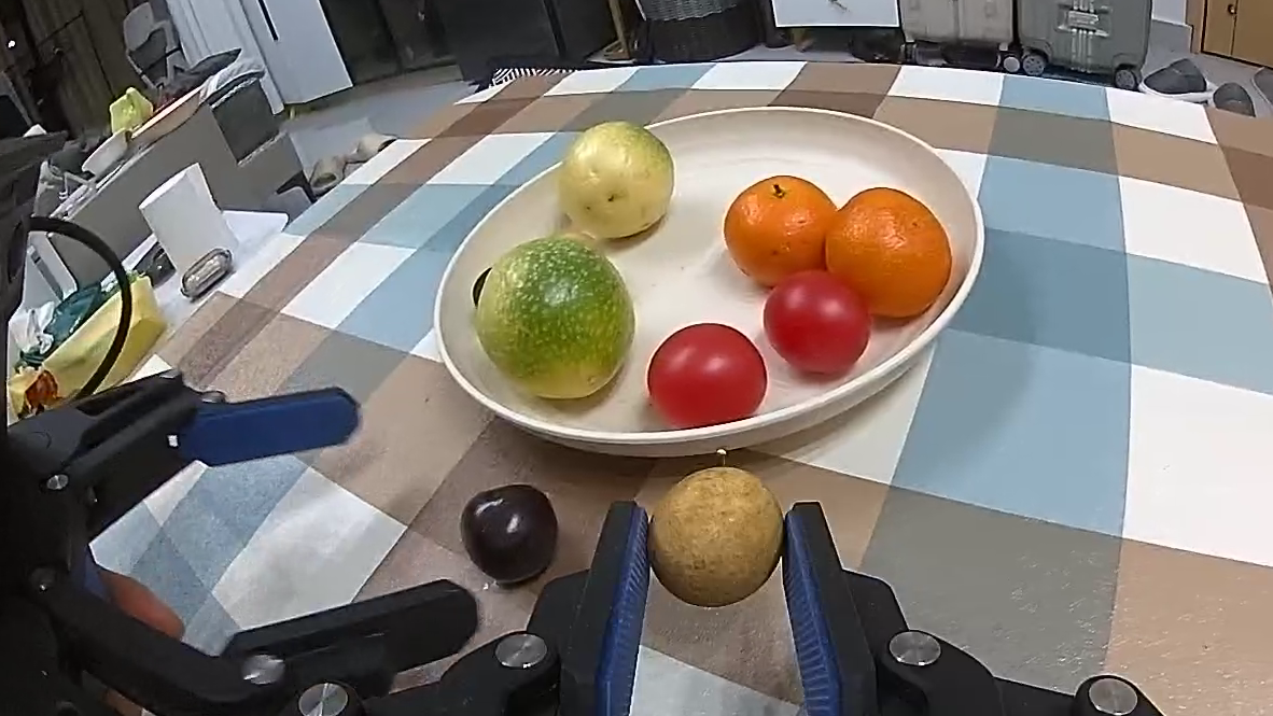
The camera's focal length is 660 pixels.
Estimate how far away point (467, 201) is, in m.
0.36
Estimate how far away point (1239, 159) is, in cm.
25.0
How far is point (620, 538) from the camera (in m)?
0.10
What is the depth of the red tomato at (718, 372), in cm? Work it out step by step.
Physical size ≈ 3.2 cm
Endpoints: (647, 382), (765, 366)
Size in the image = √((765 − 647)² + (382 − 366)²) = 119 px
Depth = focal length × physical size ÷ size in the image = 660 × 3.2 ÷ 119 = 17.7 cm
